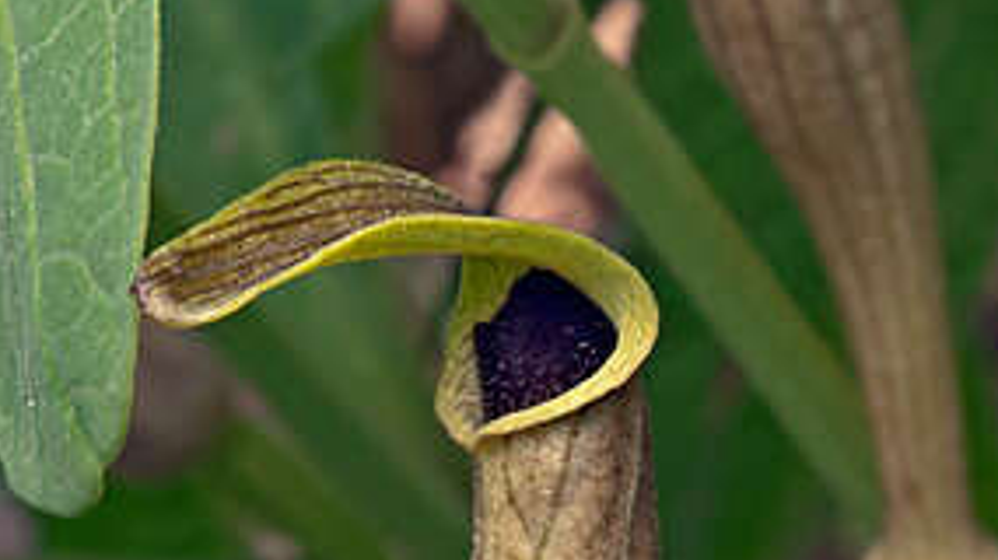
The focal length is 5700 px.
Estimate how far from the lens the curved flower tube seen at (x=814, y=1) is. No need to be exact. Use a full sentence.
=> The distance from the camera to the curved flower tube seen at (x=814, y=1) is 22 centimeters.
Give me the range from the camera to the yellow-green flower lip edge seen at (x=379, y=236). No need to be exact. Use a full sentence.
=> From the lens, the yellow-green flower lip edge seen at (x=379, y=236) is about 16 centimeters away.
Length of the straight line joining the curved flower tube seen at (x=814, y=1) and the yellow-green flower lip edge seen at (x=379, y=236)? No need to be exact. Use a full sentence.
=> The curved flower tube seen at (x=814, y=1) and the yellow-green flower lip edge seen at (x=379, y=236) sit about 6 centimeters from each other.
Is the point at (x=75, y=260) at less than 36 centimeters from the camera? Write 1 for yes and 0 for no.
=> 1
